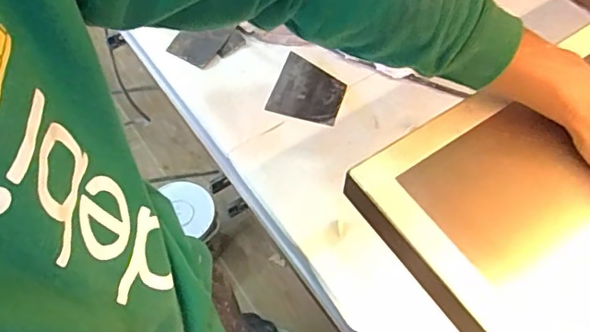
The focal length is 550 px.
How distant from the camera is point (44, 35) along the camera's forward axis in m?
0.256

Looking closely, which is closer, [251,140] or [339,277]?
[339,277]

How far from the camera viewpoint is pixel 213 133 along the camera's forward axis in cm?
74.3

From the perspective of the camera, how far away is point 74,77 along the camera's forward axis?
28.6cm

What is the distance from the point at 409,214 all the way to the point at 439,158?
2.22 inches

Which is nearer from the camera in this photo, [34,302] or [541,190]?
[34,302]

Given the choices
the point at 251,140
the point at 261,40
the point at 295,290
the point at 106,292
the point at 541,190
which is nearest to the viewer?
the point at 106,292

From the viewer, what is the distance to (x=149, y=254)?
1.227 feet

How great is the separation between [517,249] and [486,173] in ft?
0.206

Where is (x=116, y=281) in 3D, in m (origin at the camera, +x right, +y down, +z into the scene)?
(-0.113, 0.073, 0.345)

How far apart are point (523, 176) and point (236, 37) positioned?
1.687 feet

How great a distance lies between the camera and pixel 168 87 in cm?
79.1

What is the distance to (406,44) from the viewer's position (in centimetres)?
40.6

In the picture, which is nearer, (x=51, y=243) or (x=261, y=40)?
(x=51, y=243)

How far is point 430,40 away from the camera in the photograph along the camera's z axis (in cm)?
40.3

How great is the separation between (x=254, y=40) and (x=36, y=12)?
587mm

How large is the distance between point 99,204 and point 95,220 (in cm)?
1.0

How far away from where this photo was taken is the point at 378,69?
2.585 ft

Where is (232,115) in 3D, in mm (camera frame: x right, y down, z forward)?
(-86, -69, 754)

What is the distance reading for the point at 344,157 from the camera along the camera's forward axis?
712 mm

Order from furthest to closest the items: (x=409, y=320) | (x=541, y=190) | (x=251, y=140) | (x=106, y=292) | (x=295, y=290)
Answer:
(x=295, y=290) > (x=251, y=140) > (x=409, y=320) > (x=541, y=190) > (x=106, y=292)

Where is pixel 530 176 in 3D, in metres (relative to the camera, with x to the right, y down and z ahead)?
(0.181, 0.008, 0.421)

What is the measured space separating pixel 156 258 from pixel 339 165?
367 millimetres
